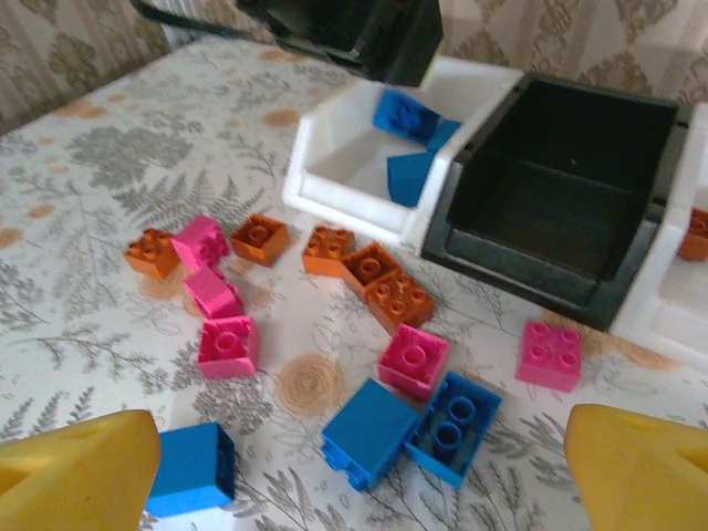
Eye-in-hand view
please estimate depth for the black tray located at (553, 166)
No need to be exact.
about 375 millimetres
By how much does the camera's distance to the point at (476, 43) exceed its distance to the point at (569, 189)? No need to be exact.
about 118 millimetres
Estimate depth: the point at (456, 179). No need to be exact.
about 273 millimetres
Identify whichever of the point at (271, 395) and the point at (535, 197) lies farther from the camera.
the point at (535, 197)
